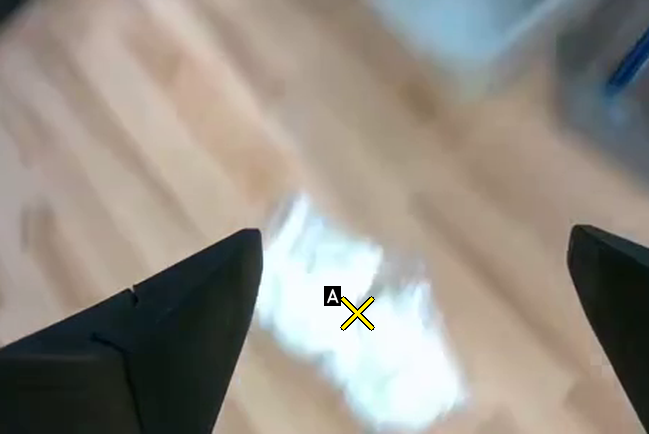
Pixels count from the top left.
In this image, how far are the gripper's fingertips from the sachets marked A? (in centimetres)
19.6

